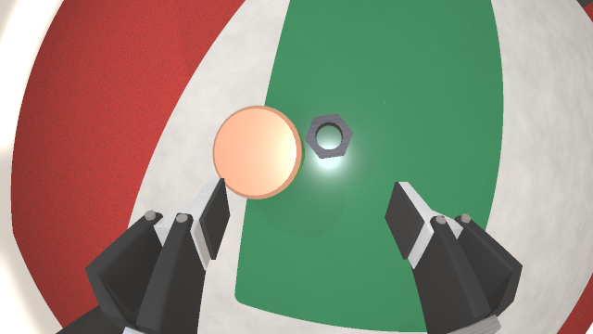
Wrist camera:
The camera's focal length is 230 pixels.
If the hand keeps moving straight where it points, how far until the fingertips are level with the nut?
Roughly 10.5 centimeters
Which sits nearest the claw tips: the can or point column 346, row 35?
The can
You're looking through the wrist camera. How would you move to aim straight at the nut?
Right 2.3 centimeters, then up 1.2 centimeters
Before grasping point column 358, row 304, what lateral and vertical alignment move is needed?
Right 6.3 centimeters, then down 17.4 centimeters
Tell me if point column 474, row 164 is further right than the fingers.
Yes
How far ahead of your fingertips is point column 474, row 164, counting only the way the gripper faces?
Roughly 8.3 centimeters
